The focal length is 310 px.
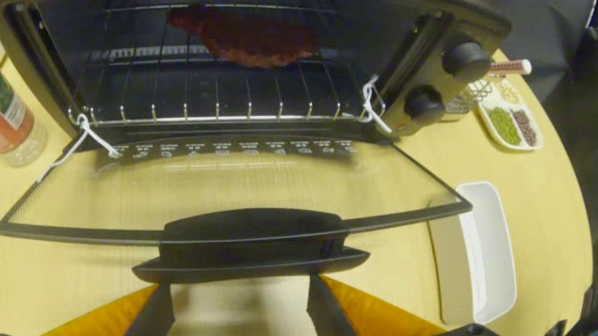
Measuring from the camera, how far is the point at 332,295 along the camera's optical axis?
0.13 metres

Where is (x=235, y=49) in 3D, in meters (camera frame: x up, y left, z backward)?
(0.110, 0.048, -0.225)

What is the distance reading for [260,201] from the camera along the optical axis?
0.22m

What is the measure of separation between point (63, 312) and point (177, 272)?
0.14 metres

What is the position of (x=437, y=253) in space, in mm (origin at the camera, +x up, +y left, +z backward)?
(-88, -131, -248)

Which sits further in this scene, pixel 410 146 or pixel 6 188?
pixel 410 146

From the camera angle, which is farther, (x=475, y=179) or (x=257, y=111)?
(x=475, y=179)

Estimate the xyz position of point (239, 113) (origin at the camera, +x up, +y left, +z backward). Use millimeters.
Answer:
(47, 44, -221)

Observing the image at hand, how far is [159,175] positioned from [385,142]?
20.5 cm

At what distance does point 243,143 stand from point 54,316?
0.22 m

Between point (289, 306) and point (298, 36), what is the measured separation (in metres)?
0.25

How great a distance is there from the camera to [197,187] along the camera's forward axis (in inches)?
8.55

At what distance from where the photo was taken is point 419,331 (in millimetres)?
95

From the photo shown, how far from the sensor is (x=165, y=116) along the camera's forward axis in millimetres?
204

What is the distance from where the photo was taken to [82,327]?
8.0 cm

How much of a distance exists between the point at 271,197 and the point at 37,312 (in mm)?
219

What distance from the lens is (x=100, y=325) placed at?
86 millimetres

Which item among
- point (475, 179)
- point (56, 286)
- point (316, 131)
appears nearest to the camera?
point (56, 286)

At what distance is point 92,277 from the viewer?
16.8cm

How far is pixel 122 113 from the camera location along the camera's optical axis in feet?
0.63

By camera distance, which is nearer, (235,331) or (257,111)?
(235,331)

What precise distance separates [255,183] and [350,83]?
0.12 metres

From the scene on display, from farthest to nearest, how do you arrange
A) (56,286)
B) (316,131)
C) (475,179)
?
(475,179)
(316,131)
(56,286)
